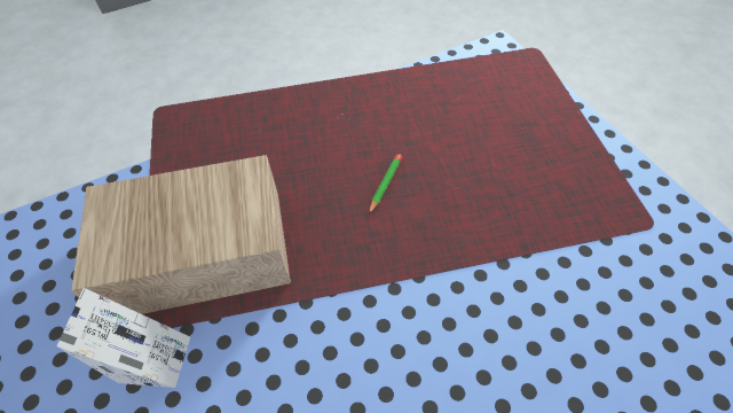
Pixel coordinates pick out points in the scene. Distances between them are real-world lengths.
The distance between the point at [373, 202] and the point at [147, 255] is 27 centimeters.
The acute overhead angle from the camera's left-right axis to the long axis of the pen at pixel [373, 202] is 66 degrees.
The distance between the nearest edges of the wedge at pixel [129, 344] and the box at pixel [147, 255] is 2 centimeters.
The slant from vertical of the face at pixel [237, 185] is 90 degrees.
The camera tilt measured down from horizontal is 55 degrees.
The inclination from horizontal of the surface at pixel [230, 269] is 90 degrees.
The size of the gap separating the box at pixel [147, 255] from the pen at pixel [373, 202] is 11 centimeters.
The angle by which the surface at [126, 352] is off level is 62 degrees.
